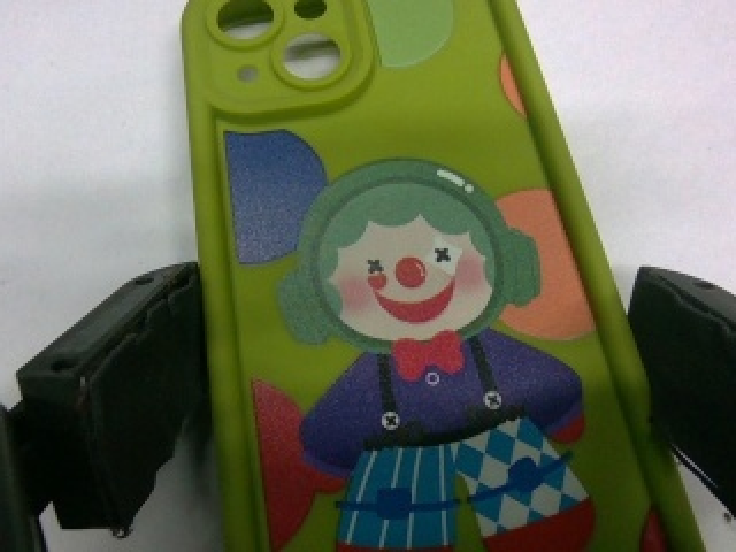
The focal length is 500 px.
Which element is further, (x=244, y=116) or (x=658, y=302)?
(x=244, y=116)

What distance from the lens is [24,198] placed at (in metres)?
0.110

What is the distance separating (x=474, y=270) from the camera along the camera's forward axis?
95 millimetres

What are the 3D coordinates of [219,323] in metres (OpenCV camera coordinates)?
(-0.026, 0.008, 0.086)

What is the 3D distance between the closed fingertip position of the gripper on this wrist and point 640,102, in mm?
75

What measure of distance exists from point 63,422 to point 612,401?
80 mm

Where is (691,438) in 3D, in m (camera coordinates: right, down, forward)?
(0.048, 0.024, 0.074)

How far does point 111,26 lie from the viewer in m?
0.124

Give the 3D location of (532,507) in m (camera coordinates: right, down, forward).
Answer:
(0.027, 0.039, 0.083)

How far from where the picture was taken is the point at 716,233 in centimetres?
10.9

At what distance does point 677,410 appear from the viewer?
0.077 metres

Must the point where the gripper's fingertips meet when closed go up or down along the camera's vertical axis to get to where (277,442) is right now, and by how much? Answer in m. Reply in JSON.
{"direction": "down", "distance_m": 0.021}

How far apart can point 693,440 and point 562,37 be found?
98mm

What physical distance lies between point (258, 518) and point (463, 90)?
0.092 metres

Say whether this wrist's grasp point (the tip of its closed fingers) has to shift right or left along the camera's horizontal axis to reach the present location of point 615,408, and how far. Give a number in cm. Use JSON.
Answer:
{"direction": "right", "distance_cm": 3.2}

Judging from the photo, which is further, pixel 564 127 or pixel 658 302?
pixel 564 127

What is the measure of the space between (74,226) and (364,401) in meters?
0.074

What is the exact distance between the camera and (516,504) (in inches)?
3.26

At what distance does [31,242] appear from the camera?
0.350 ft

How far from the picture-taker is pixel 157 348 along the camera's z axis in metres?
0.071

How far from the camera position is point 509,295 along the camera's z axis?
9.4cm

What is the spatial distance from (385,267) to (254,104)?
0.045 meters

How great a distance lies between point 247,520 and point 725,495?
7.0 cm

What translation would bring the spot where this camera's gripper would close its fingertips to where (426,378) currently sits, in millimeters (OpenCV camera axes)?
(1, 11, -24)

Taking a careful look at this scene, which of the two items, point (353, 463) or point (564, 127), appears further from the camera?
point (564, 127)
